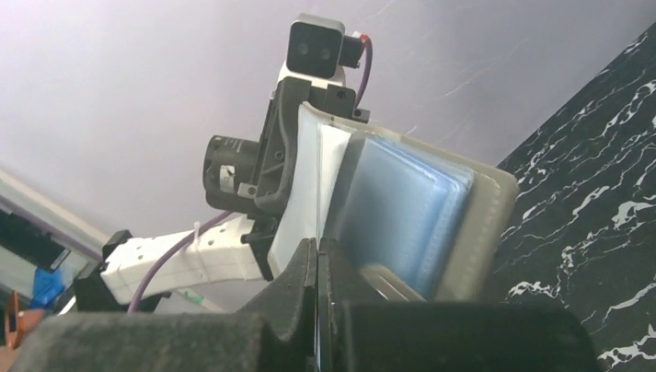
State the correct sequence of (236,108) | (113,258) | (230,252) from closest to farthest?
(230,252) → (113,258) → (236,108)

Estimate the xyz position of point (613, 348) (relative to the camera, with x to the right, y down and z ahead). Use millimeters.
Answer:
(273, 156, 376)

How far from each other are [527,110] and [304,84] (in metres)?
0.580

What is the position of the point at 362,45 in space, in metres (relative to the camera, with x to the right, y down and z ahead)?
(0.027, -0.112, 0.322)

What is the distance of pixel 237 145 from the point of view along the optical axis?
0.373 meters

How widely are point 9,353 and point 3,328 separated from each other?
0.189 m

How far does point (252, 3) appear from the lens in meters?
0.649

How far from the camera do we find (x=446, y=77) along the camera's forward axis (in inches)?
27.76

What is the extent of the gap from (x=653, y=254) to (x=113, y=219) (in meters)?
0.849

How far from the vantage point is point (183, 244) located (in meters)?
0.421

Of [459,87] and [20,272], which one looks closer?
[459,87]

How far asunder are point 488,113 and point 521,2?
18.6cm

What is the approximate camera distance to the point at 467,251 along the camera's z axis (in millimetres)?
122

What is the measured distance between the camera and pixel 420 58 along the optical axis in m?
0.691

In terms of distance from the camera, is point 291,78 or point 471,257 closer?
point 471,257

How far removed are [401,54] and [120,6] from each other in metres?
0.467

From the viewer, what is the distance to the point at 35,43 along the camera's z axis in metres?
0.658

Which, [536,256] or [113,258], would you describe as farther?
[536,256]

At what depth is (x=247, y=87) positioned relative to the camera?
69.9 cm

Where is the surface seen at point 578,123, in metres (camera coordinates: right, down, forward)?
(0.386, -0.096, 0.615)

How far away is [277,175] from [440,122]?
1.727 ft

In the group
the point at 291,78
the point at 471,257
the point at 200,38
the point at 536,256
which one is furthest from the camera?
the point at 200,38

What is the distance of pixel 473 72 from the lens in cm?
70.3
